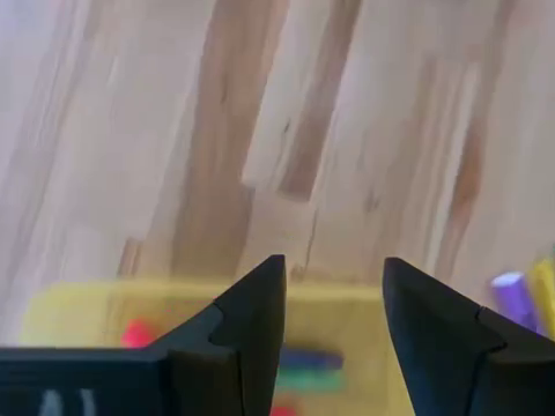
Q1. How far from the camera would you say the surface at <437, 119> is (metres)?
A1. 0.235 m.

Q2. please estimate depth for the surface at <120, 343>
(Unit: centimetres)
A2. 22.7 cm.

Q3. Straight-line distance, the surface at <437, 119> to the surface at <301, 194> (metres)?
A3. 0.101 m.

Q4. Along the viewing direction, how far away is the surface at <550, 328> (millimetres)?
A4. 224 mm.

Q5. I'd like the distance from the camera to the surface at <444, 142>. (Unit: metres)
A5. 0.234 m.

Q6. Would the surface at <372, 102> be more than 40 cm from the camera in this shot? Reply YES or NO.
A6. NO.

